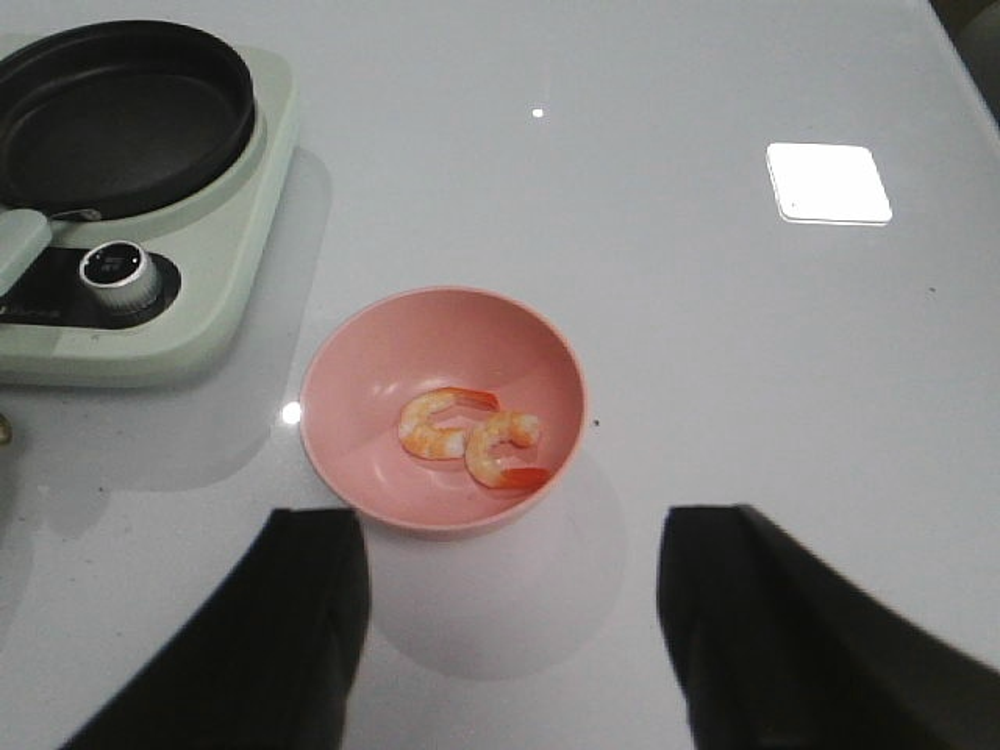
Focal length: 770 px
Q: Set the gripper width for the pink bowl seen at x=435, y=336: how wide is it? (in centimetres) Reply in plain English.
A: Probably around 13.1 cm.
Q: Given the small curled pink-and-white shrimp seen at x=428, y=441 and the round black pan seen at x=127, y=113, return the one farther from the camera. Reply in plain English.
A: Probably the round black pan.
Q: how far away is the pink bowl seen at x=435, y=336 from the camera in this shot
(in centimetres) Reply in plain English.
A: The depth is 40.6 cm.
